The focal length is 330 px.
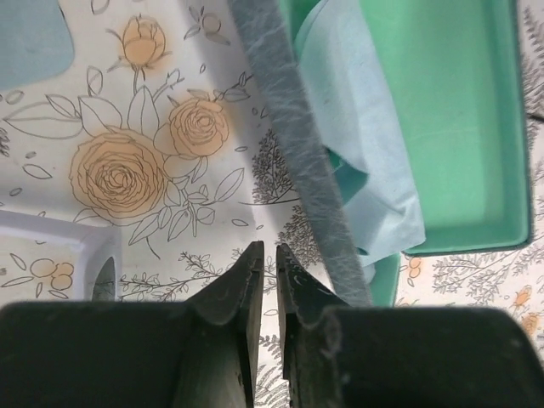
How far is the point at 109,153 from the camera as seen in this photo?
0.459ft

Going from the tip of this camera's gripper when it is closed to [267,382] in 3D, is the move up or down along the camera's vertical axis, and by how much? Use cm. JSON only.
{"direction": "down", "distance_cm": 8.9}

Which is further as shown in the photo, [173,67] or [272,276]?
[272,276]

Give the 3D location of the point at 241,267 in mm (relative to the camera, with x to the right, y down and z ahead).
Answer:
(-10, 20, 111)

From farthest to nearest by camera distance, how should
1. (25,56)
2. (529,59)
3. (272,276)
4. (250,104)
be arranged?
(529,59), (272,276), (250,104), (25,56)

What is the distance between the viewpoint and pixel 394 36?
0.482 ft

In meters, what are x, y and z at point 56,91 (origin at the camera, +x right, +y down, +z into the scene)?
(-0.084, -0.045, 0.128)

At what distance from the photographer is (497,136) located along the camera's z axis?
0.491 ft

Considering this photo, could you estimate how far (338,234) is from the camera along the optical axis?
12.6 cm

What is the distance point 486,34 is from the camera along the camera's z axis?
5.30 inches

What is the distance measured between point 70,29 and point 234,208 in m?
0.10

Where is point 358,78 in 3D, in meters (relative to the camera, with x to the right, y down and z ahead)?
(0.037, -0.056, 0.144)

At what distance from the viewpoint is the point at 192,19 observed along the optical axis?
13.8 cm

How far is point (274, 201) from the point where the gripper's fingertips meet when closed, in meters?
0.03

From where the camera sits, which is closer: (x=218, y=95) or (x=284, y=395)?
(x=218, y=95)

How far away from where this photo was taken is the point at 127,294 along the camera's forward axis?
15.9cm

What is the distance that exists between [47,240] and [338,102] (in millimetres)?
124

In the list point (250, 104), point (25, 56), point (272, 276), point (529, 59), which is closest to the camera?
point (25, 56)

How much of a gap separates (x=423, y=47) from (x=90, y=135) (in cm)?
14.9

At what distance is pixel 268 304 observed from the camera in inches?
7.44

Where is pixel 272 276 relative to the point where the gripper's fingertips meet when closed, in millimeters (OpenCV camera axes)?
(1, 19, 35)

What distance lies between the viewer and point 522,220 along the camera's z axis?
16.5 centimetres

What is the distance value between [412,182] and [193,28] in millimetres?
125

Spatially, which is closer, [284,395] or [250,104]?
[250,104]

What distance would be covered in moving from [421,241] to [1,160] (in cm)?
19.9

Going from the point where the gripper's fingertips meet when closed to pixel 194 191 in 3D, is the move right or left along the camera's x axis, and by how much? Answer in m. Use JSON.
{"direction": "left", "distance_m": 0.035}

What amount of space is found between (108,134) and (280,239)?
9.7 cm
